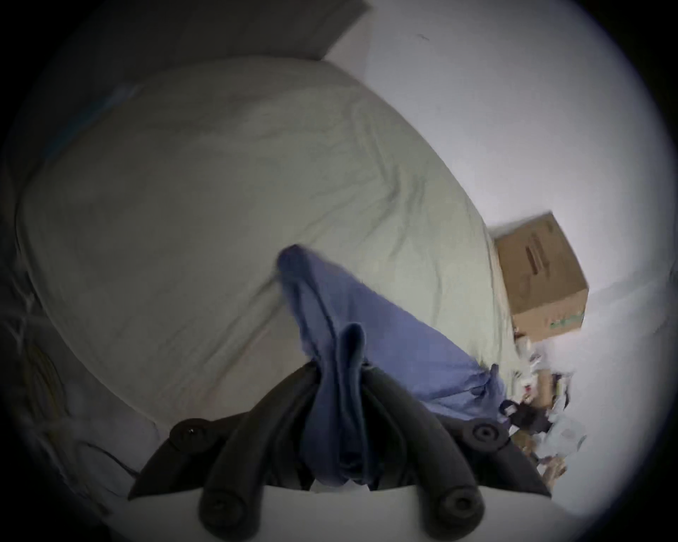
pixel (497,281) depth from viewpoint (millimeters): 666
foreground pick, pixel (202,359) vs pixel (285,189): pixel (202,359)
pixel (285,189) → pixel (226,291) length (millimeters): 127
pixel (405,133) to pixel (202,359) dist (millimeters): 833
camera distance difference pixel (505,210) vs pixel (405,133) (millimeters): 322
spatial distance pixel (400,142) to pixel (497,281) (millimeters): 656
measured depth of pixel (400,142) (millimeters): 517
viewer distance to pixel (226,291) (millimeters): 138
